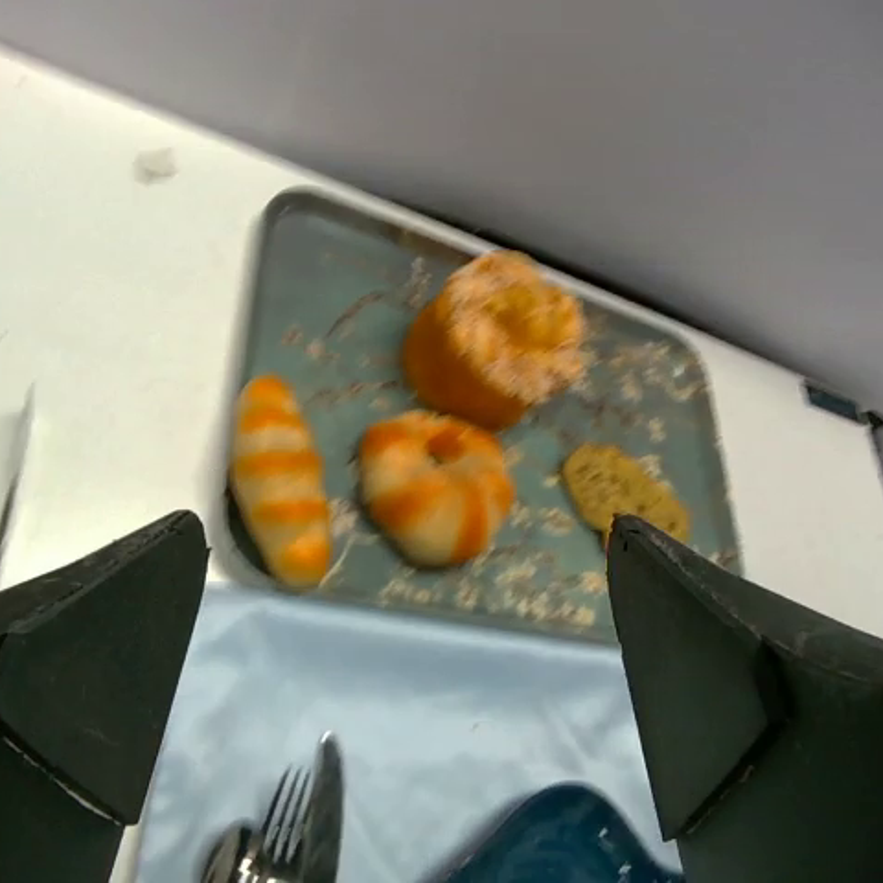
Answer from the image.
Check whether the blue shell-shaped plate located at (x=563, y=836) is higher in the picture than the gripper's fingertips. No.
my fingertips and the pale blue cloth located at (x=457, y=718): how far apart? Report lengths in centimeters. The pale blue cloth located at (x=457, y=718) is 34.0 centimeters away.
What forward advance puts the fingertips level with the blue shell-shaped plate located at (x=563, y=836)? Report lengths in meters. It's 0.012 meters.
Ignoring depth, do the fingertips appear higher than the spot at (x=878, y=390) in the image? No.
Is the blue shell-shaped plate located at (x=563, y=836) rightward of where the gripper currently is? yes
